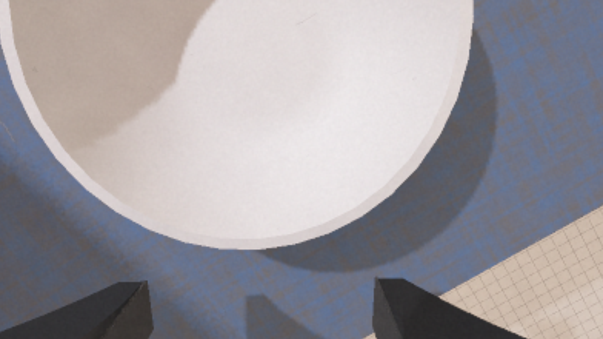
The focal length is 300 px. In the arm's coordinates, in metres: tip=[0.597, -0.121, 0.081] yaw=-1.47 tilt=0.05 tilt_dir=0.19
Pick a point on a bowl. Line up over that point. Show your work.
Bowl: pixel (236, 31)
Spot straight below the gripper: (272, 247)
Error right in the picture: about -0.010 m
Error up in the picture: about 0.077 m
Picture right, in the arm's axes = (cos(yaw), sin(yaw)) = (cos(-1.47), sin(-1.47)) = (0.101, -0.995)
Picture up, in the arm's axes = (-sin(yaw), cos(yaw)) = (0.995, 0.101)
Move = error right * picture right + error up * picture up = -0.010 * (0.101, -0.995) + 0.077 * (0.995, 0.101) = (0.076, 0.018) m
Goal = tip + move = (0.597, -0.121) + (0.076, 0.018) = (0.673, -0.103) m
Length of the move = sqrt(0.076^2 + 0.018^2) = 0.078 m
Lined up before moving (within 0.02 m)? 0.078 >= 0.02, so no
